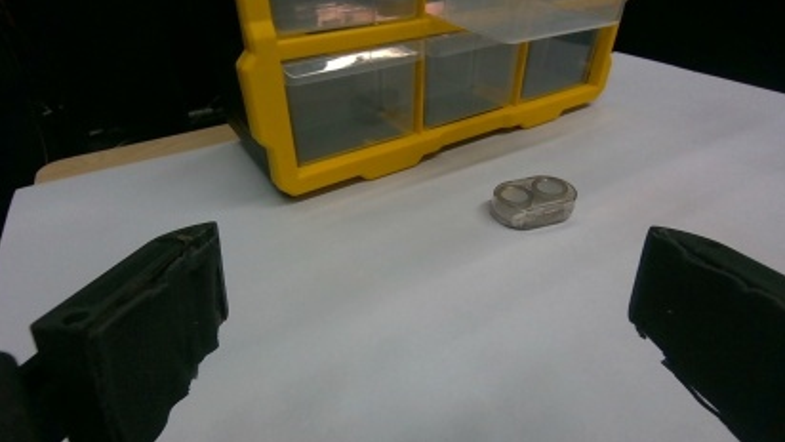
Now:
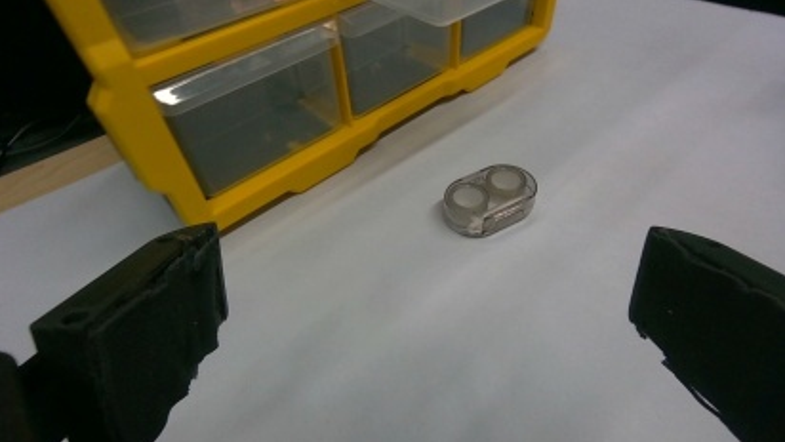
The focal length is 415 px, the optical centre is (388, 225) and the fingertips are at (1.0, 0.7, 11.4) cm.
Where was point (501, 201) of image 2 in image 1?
[543, 201]
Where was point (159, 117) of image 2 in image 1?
[282, 84]
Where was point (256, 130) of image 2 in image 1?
[339, 129]
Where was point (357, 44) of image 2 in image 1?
[436, 66]
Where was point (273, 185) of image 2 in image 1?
[350, 166]
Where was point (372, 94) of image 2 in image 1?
[441, 113]
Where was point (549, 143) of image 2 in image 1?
[593, 172]
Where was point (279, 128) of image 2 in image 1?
[357, 130]
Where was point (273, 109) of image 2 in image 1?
[353, 118]
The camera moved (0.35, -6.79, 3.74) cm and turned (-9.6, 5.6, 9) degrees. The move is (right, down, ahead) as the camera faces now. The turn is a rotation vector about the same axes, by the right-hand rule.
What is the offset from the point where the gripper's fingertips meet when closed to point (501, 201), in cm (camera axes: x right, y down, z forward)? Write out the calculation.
Match in image 1: (543, 201)
Lens distortion: small
Corrected for the turn = (543, 201) rotated by (9.6, -5.6, -9) degrees = (491, 111)
Shift in y = 111 - 201 = -90 px
Pixels from centre = 111 - 225 = -114 px
Depth = (focal length * move down - pixels from centre * move ahead) / shift = (415 * (-6.79) - (-114) * 3.74) / (-90) = (-2817.85 - (-426.36)) / (-90) = -2391.49 / (-90) = 26.6 cm
Right of the camera = (x - centre x) * depth / focal length = (501 - 388) * 26.6 / 415 = 7.2 cm
Down from the camera = (y - centre y) * depth / focal length = (201 - 225) * 26.6 / 415 = -1.5 cm
From the fingertips = (right, down, depth) - fingertips = (7.2, -1.5, 26.6) - (1.0, 0.7, 11.4) = (6.2, -2.2, 15.2) cm
Would the fingertips close on that exact spot? no
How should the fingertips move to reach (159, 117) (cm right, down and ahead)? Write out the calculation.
Match in image 1: (282, 84)
Lens distortion: small
Corrected for the turn = (282, 84) rotated by (9.6, -5.6, -9) degrees = (199, 19)
Shift in y = 19 - 117 = -98 px
Pixels from centre = 19 - 225 = -206 px
Depth = (focal length * move down - pixels from centre * move ahead) / shift = (415 * (-6.79) - (-206) * 3.74) / (-98) = (-2817.85 - (-770.44)) / (-98) = -2047.41 / (-98) = 20.9 cm
Right of the camera: about -11.7 cm
Down from the camera: about -5.5 cm
From the fingertips = (right, down, depth) - fingertips = (-11.7, -5.5, 20.9) - (1.0, 0.7, 11.4) = (-12.7, -6.2, 9.5) cm
Would the fingertips close on that exact spot? no
